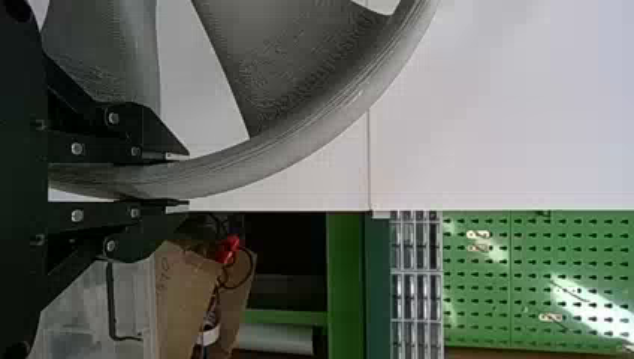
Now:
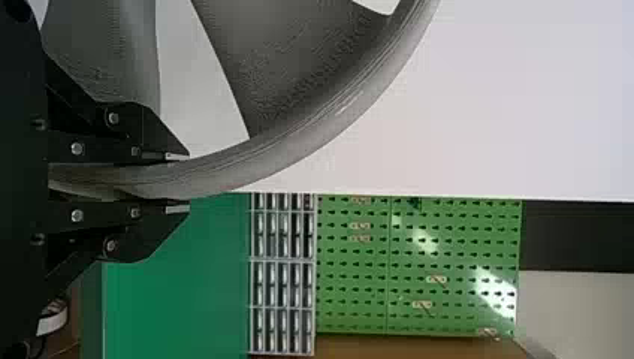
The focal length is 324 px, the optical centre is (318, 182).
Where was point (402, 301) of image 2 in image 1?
[528, 313]
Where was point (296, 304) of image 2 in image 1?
[425, 317]
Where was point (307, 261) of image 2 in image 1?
[434, 272]
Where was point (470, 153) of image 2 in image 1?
out of view
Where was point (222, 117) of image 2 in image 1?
[525, 134]
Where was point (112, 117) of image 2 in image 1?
on the gripper
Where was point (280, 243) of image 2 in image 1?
[406, 254]
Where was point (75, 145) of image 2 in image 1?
on the gripper
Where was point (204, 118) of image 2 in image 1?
[506, 136]
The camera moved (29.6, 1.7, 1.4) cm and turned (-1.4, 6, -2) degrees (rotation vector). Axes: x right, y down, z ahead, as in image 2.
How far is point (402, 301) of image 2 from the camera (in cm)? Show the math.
In image 1: (528, 313)
Lens distortion: small
Without the rotation = (528, 313) rotated by (1.4, -6, 2) degrees = (477, 303)
Parallax in x = 477 − 402 = 75 px
Pixels from centre = 477 − 318 = 159 px
Depth = (focal length × move right − pixels from centre × move ahead) / parallax = (324 × 29.6 − 159 × 1.4) / 75 = (9590.4 − 222.6) / 75 = 9367.8 / 75 = 124.9 cm
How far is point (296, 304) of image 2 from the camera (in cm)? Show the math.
In image 1: (425, 317)
Lens distortion: small
Without the rotation = (425, 317) rotated by (1.4, -6, 2) degrees = (383, 307)
Parallax in x = 383 − 296 = 87 px
Pixels from centre = 383 − 318 = 65 px
Depth = (focal length × move right − pixels from centre × move ahead) / parallax = (324 × 29.6 − 65 × 1.4) / 87 = (9590.4 − 91) / 87 = 9499.4 / 87 = 109.2 cm
